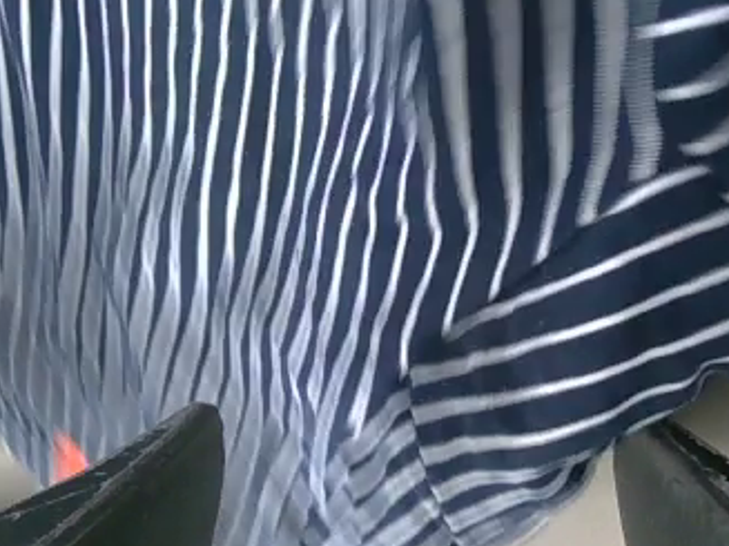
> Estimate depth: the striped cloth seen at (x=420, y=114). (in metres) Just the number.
0.130
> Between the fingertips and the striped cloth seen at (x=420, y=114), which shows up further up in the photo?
the striped cloth seen at (x=420, y=114)
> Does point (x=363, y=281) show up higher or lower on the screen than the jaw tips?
higher
